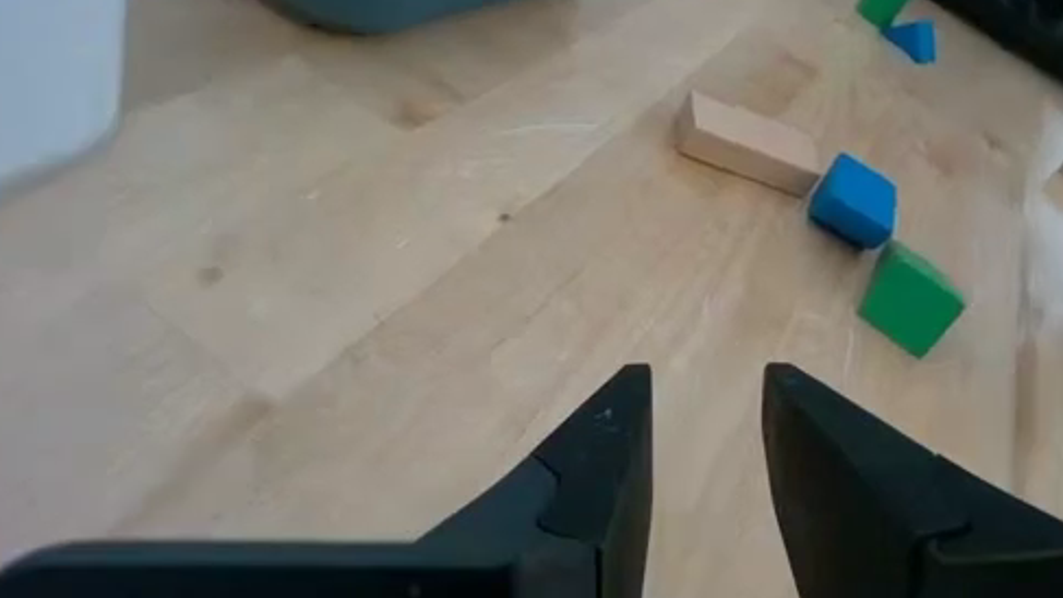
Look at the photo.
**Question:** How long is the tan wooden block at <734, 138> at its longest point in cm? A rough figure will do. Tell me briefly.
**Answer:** Probably 6 cm.

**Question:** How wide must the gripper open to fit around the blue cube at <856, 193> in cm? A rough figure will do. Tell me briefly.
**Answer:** About 3 cm.

